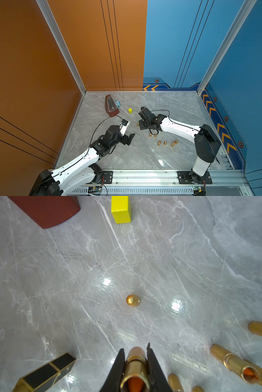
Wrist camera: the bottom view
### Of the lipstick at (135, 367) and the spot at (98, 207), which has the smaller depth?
the lipstick at (135, 367)

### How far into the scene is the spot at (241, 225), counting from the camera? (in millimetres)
171 mm or so.

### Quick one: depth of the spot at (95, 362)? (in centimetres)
The spot at (95, 362) sits about 19.6 cm away.

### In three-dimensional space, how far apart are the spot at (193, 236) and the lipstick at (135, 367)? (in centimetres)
20.7 cm

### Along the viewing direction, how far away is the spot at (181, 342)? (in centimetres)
The spot at (181, 342) sits about 17.2 cm away.

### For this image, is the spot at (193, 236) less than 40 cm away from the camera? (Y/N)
Y.

